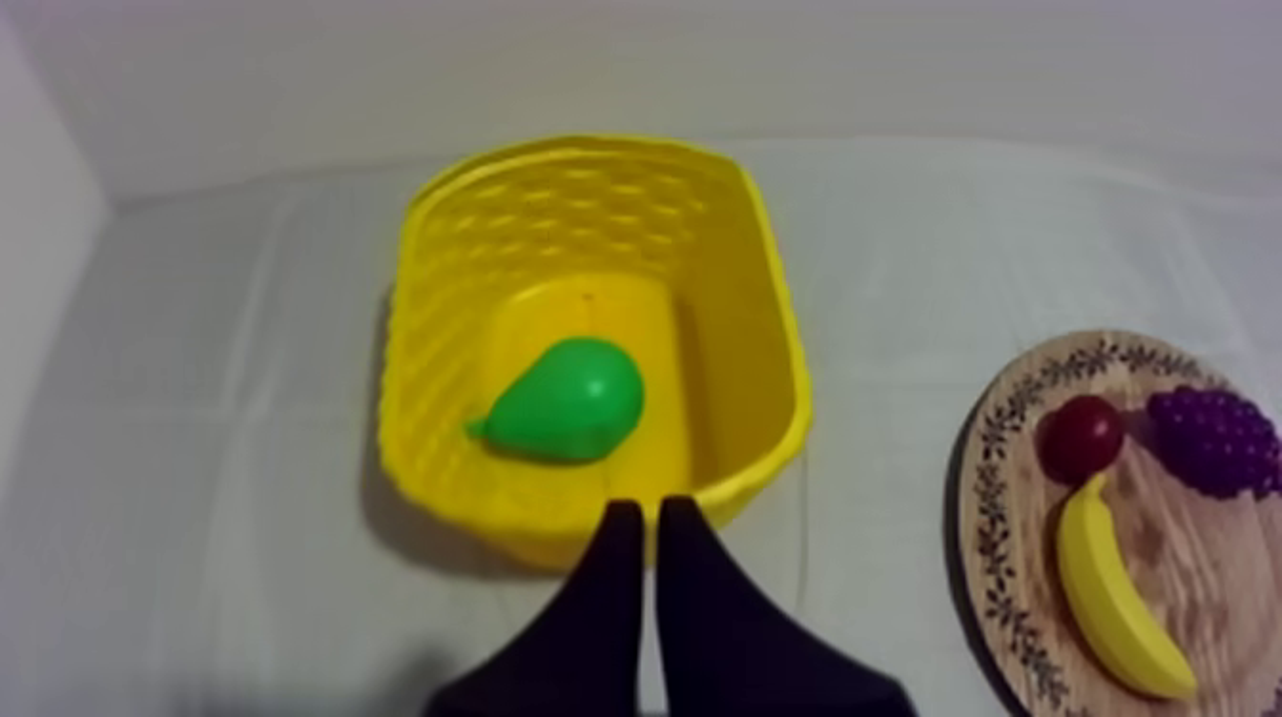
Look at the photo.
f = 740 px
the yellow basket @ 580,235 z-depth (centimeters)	47.1
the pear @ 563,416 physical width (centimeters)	8.3
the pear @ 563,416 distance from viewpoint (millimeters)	395
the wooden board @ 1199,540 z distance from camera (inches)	15.2
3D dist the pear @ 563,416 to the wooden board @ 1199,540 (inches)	17.0
